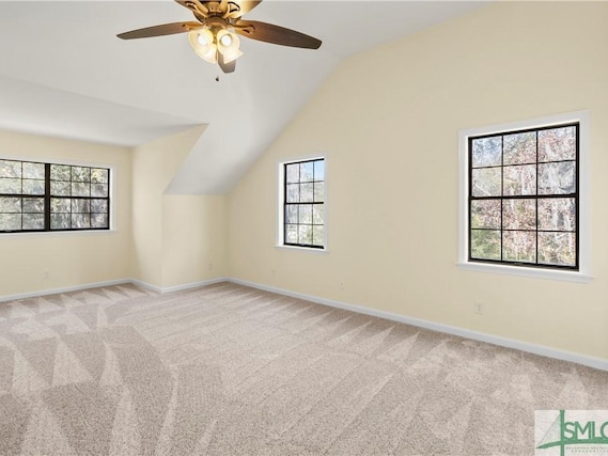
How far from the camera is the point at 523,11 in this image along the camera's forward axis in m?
3.17

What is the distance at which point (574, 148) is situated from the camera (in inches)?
121

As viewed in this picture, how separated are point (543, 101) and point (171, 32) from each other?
10.6 ft

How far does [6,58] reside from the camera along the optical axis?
2.83 metres

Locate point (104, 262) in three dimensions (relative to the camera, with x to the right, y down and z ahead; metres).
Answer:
(-3.55, 0.61, 5.94)

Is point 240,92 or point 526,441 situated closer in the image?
point 526,441

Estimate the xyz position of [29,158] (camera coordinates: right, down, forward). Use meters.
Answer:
(-4.19, -1.06, 5.09)

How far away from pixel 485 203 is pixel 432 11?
2.06 metres

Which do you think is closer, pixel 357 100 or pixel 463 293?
pixel 463 293

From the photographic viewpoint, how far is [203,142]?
4.77 meters

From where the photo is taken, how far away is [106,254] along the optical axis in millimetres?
5970

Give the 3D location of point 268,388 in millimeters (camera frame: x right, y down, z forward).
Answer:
(-274, 1241, 2595)

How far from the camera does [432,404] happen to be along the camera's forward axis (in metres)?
2.38

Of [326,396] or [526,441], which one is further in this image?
[326,396]

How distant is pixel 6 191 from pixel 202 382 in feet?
15.2

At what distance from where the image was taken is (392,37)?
13.0ft

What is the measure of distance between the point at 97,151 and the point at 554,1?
648 centimetres

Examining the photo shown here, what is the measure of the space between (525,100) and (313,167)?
2815 millimetres

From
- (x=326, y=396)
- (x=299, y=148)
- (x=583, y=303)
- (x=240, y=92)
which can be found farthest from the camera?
(x=299, y=148)

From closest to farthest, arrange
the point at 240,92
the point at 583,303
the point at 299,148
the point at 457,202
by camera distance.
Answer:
1. the point at 583,303
2. the point at 457,202
3. the point at 240,92
4. the point at 299,148

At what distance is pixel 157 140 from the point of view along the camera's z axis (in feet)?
18.1

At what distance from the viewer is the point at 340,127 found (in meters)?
4.62

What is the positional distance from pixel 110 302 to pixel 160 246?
1117 mm
